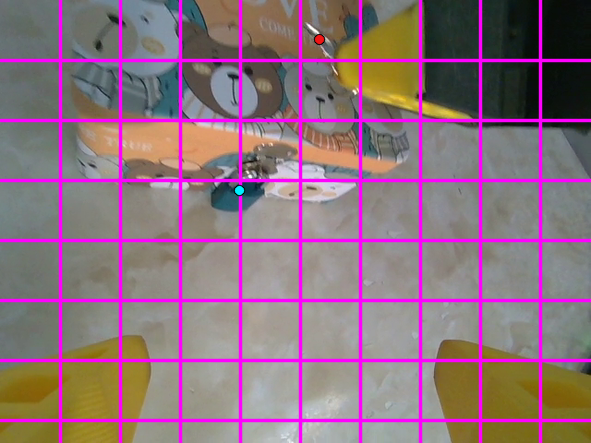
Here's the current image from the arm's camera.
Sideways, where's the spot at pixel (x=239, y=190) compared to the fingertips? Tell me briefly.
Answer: About 3.0 cm to the left.
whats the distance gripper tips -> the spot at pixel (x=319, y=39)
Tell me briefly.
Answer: Roughly 17.9 cm.
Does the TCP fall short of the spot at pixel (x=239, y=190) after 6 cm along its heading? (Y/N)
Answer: Y
